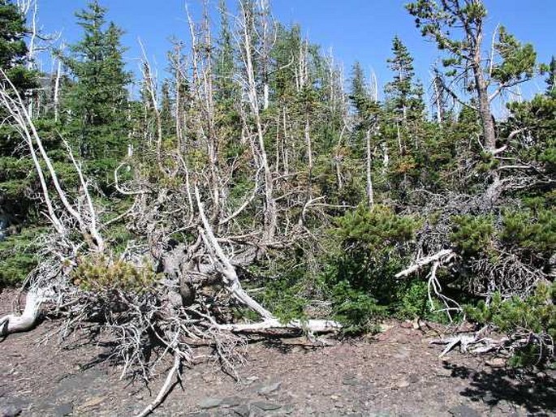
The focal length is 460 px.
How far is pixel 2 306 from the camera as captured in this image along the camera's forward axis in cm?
1019

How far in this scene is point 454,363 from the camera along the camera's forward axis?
6.57 meters

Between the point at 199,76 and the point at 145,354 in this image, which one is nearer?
the point at 145,354

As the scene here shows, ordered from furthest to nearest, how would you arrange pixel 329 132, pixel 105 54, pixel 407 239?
1. pixel 329 132
2. pixel 105 54
3. pixel 407 239

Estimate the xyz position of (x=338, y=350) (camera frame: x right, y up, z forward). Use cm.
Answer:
(94, -222, 721)

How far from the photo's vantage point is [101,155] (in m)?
14.8

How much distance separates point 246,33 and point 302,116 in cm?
852

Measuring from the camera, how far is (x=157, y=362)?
6.96 metres

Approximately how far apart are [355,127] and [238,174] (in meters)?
13.0

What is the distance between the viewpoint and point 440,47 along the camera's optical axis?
32.7 feet

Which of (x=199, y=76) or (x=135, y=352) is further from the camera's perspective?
(x=199, y=76)

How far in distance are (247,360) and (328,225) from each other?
451 centimetres

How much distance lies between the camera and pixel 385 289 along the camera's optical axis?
27.5 feet

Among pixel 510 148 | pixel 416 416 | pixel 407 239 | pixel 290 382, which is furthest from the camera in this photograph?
pixel 510 148

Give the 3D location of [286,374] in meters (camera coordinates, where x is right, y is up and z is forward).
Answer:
(0.13, -2.36, 6.59)

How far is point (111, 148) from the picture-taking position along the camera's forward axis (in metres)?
15.0

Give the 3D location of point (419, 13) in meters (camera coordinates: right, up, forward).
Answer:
(3.04, 4.20, 9.97)

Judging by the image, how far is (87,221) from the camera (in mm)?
8984

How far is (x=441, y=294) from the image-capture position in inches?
315

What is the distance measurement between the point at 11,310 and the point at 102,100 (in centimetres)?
734

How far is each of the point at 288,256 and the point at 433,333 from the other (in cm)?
397

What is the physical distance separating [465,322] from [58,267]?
7198mm

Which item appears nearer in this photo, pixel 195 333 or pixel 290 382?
pixel 290 382
